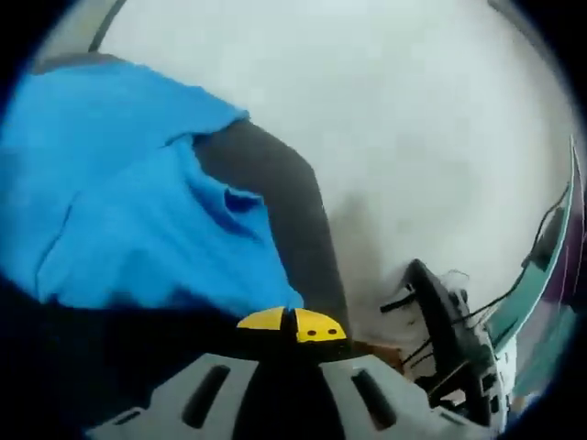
From the viewpoint of this shot, is the spot at pixel x=355, y=89 under 100 cm away?
yes
More than 22 cm between the camera and the spot at pixel x=219, y=221?
no
Find which of the spot at pixel x=253, y=159 and the spot at pixel x=393, y=211 lies farther from the camera. Use a full sentence.
Of the spot at pixel x=253, y=159 and the spot at pixel x=393, y=211, the more distant from the viewpoint is the spot at pixel x=393, y=211.
